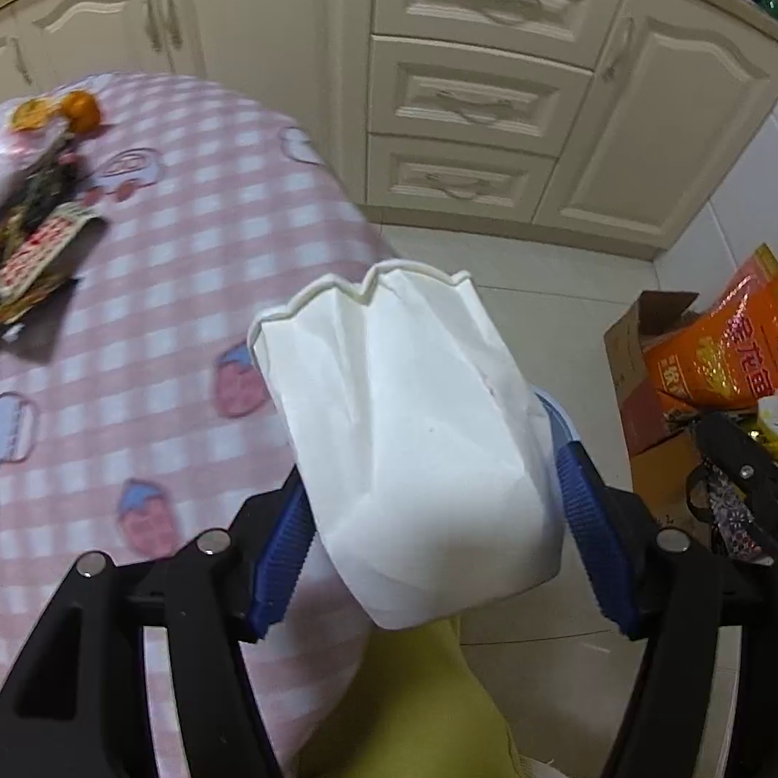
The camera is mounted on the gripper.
narrower than 28 millimeters, the white paper bag at (418,431)? Reply YES or NO. -> NO
depth from camera for the white paper bag at (418,431)
Reply in plain English. -> Maybe 100 millimeters.
